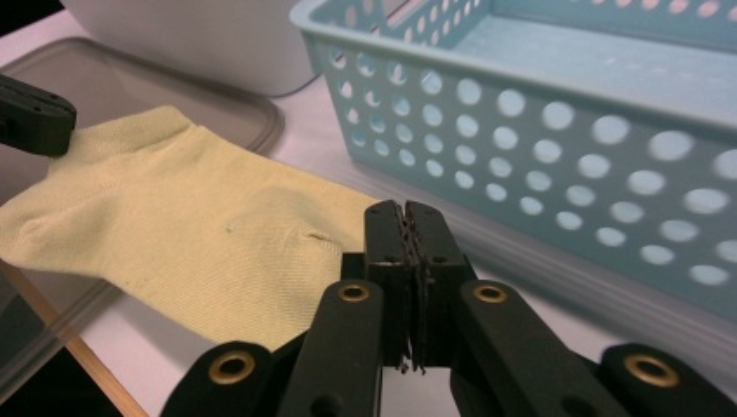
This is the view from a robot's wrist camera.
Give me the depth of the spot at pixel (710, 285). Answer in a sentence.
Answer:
The camera is 128 mm from the spot at pixel (710, 285).
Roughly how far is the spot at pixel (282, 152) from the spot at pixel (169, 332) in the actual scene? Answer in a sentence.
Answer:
I'd say 116 mm.
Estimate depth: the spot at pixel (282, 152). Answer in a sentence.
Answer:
Its depth is about 231 mm.
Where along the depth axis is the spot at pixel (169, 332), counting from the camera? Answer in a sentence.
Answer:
That's 165 mm.
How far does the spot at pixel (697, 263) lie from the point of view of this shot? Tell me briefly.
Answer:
Around 125 mm.
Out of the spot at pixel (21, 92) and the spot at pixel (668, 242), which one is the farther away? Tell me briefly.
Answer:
the spot at pixel (21, 92)
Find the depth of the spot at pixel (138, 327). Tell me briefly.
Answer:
About 169 mm.
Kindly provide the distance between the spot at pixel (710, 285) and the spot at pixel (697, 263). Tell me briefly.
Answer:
11 mm
